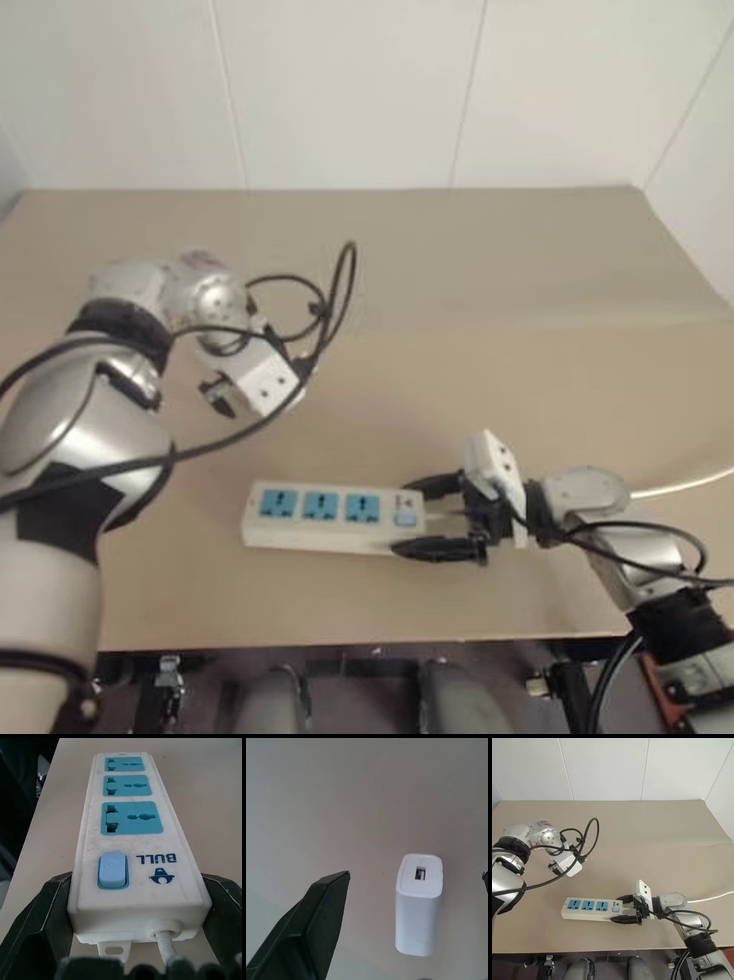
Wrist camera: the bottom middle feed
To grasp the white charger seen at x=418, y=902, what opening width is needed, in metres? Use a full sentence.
Edge to edge, the white charger seen at x=418, y=902 spans 0.023m.
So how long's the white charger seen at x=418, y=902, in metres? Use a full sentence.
The estimated length of the white charger seen at x=418, y=902 is 0.060m.
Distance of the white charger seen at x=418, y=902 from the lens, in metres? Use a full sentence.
The white charger seen at x=418, y=902 sits 0.101m from the camera.
